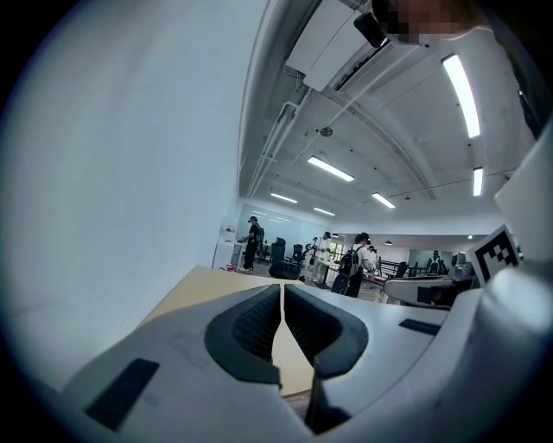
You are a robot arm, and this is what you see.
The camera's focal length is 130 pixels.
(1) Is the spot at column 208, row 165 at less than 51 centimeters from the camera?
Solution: No
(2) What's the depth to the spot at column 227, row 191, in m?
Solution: Around 1.792 meters
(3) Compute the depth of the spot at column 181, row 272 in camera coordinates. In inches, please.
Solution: Around 24.4 inches
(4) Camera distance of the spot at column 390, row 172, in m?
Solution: Around 2.726 meters
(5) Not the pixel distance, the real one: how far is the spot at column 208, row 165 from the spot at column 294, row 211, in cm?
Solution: Around 446.2 centimeters
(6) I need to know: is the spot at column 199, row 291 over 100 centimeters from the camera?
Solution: No
